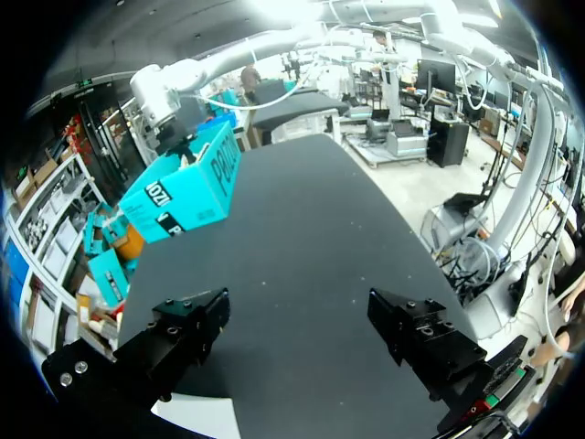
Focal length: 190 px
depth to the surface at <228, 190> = 19 in
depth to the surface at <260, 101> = 73 in
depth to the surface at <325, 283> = 11 in
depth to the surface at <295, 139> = 29 in
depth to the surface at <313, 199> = 17 in
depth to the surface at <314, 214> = 16 in
